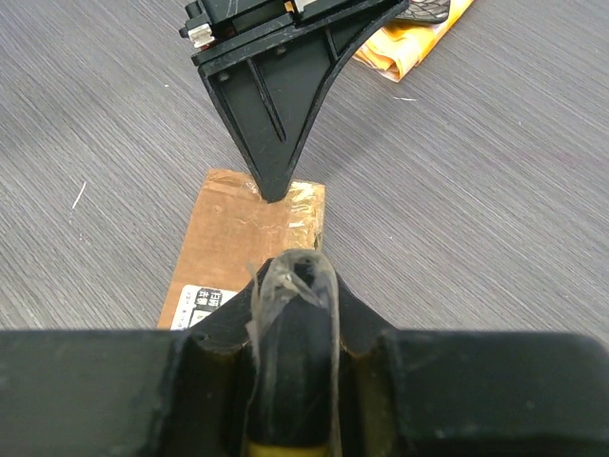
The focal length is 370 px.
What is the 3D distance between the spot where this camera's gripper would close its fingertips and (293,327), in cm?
7.7

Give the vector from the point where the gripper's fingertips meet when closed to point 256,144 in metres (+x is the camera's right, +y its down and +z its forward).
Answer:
(-0.023, -0.062, 0.047)

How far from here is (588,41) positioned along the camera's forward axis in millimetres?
411

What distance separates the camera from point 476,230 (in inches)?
11.81

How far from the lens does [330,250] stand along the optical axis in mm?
282

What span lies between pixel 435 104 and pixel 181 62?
0.800 feet

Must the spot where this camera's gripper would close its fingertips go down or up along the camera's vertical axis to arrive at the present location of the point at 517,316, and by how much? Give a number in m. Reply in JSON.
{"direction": "down", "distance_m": 0.047}

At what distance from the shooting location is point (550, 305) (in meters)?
0.28

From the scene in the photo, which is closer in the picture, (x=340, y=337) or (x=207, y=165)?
(x=340, y=337)

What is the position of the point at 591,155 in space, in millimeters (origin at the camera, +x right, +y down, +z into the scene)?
(266, -67, 343)

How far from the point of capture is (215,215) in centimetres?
20.7

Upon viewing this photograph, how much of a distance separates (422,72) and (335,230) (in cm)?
20.0

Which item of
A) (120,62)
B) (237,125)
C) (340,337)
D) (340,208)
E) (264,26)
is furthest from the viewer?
(120,62)

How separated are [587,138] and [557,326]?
196mm

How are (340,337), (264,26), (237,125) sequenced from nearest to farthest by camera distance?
1. (340,337)
2. (264,26)
3. (237,125)

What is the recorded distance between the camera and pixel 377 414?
43mm

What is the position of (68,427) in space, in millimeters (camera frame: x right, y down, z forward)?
(-19, 16, 29)

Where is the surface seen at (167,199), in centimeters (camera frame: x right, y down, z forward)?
(-10.7, -2.2, 28.8)

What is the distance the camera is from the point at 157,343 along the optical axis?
0.108 feet

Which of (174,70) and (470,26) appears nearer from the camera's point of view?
(174,70)

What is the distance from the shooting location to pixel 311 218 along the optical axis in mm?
212

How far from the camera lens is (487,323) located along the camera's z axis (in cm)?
26.9

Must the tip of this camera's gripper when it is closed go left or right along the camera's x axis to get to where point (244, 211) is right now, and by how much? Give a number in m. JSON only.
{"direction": "left", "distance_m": 0.032}

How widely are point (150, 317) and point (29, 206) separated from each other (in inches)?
5.17

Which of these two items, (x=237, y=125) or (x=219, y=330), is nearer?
(x=219, y=330)

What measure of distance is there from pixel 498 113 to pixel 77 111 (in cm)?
38.3

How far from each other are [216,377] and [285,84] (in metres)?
0.16
